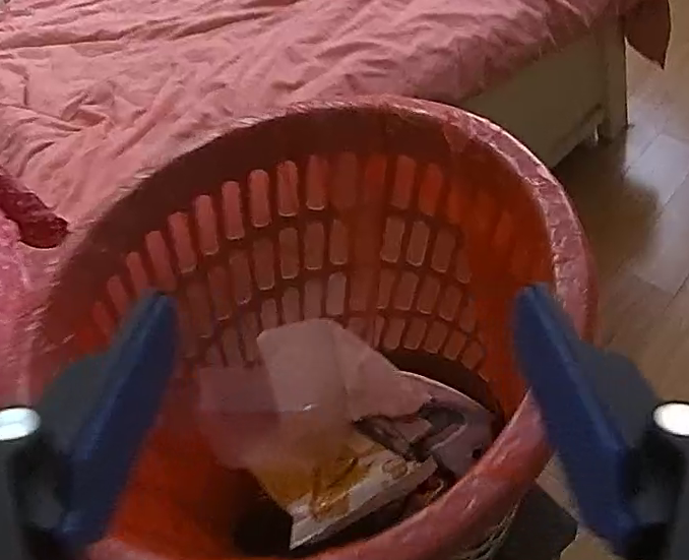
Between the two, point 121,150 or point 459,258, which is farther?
point 121,150

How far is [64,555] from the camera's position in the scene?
0.070m

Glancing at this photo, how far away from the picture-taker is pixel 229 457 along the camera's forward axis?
40.8cm

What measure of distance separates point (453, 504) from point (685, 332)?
0.931 meters

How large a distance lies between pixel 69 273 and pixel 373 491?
217 mm

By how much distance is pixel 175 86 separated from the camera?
3.151ft

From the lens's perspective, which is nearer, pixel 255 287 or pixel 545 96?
pixel 255 287

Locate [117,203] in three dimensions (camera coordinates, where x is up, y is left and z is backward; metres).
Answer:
(0.041, 0.132, -0.346)

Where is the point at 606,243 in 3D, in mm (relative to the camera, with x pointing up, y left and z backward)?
(54, -495, -1117)

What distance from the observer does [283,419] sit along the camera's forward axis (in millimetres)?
394

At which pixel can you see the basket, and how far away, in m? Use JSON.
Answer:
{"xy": [482, 184], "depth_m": 0.308}

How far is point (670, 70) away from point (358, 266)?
134.8cm

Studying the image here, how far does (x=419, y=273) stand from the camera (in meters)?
0.416

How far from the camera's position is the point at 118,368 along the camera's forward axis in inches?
3.74

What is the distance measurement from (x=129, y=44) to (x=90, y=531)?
1.320 m

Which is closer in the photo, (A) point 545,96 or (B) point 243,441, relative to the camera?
(B) point 243,441

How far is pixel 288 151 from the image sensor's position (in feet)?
1.219

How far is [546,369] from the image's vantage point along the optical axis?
10.2 centimetres
